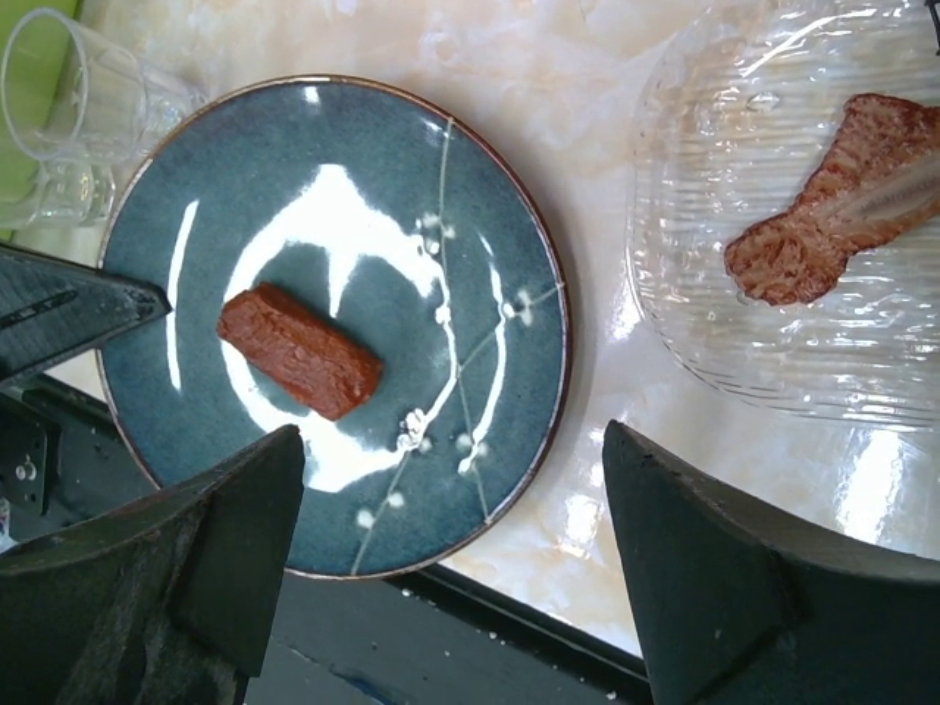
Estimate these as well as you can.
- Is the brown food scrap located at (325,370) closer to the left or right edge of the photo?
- left
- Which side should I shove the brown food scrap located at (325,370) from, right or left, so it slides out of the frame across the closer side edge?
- right
